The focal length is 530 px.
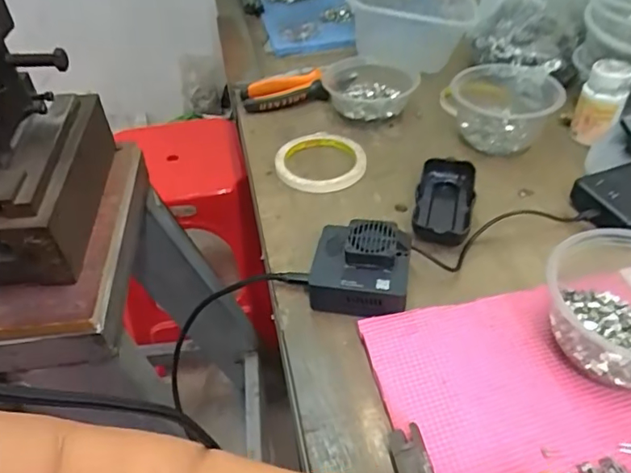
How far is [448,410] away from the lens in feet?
1.155

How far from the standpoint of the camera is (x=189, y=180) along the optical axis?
42.12 inches

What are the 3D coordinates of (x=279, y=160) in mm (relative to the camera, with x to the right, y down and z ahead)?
(-38, -81, 562)

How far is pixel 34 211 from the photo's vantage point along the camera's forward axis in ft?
1.507

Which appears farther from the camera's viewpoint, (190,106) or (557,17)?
(190,106)

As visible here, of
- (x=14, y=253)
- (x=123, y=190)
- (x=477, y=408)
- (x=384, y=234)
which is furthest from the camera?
(x=123, y=190)

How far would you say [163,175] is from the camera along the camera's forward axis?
1031mm

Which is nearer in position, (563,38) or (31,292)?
(31,292)

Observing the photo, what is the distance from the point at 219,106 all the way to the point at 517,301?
51.32 inches

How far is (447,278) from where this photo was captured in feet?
1.465

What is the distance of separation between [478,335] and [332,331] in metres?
0.110

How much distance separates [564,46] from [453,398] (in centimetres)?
50.2

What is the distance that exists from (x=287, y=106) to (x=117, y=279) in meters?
0.287

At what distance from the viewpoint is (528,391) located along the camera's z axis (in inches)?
14.13

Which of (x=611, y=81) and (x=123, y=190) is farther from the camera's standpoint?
(x=123, y=190)

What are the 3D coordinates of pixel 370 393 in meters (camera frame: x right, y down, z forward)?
(0.039, 0.111, 0.373)

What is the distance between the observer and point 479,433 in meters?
0.340

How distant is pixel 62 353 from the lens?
1.678ft

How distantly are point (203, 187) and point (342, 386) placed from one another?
77.5 centimetres

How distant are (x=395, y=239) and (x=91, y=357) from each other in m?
0.324

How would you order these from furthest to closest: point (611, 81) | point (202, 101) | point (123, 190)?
1. point (202, 101)
2. point (123, 190)
3. point (611, 81)

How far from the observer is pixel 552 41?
66.1 cm

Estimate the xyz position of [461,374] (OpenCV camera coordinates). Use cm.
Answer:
(10.3, 9.7, 37.0)
